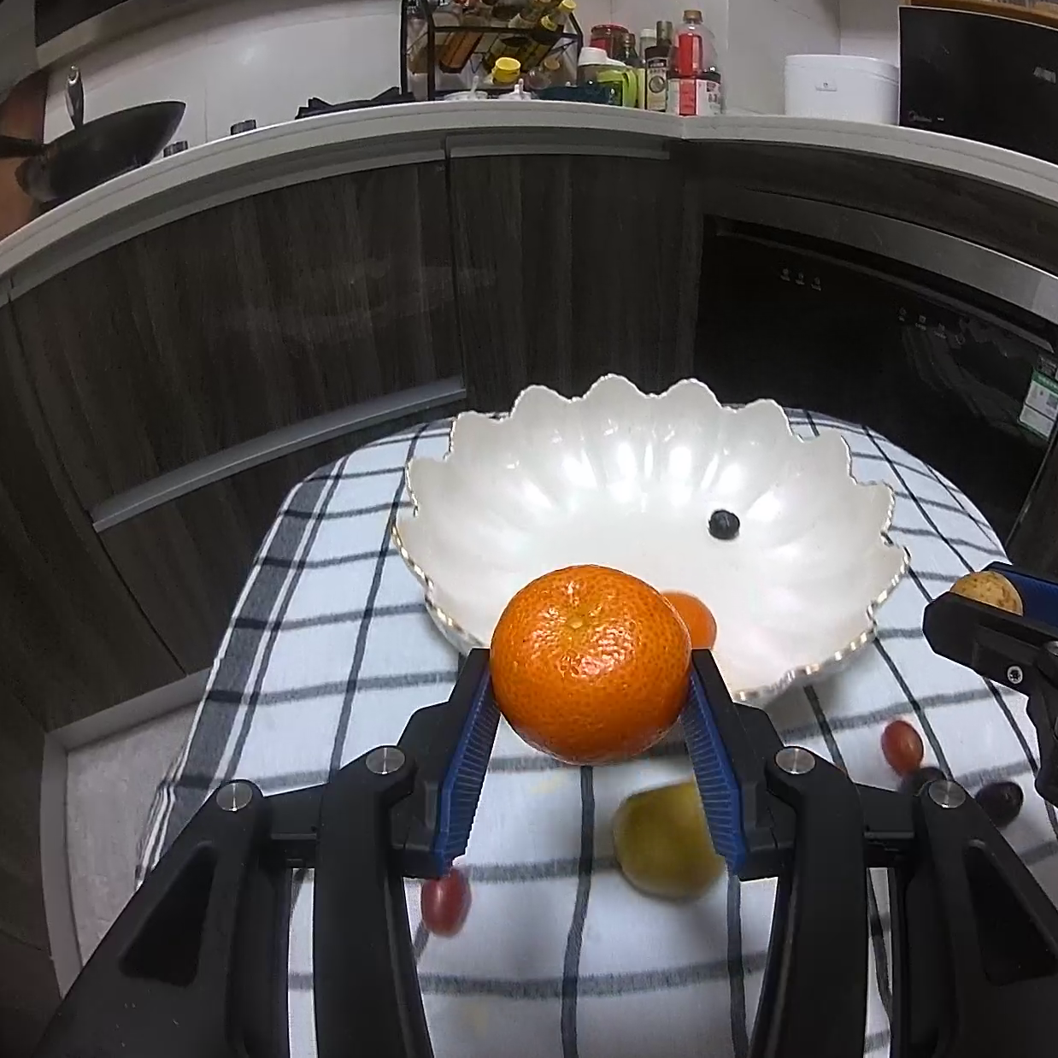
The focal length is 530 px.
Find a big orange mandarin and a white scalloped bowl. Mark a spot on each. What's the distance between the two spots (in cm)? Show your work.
Big orange mandarin: at (587, 647), depth ≈ 9.9 cm
White scalloped bowl: at (616, 477), depth ≈ 39.1 cm
Offset across the image ≈ 6.5 cm
Depth offset = 39.1 - 9.9 = 29.2 cm
Total distance = √(offset across the image² + depth offset²) = √(6.5² + 29.2²) = 29.9 cm
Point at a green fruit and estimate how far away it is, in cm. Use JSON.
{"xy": [663, 847], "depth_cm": 15.7}
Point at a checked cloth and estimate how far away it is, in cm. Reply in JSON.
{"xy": [563, 963], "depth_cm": 14.9}
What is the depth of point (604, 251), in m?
0.721
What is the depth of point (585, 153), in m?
0.607
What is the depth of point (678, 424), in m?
0.395
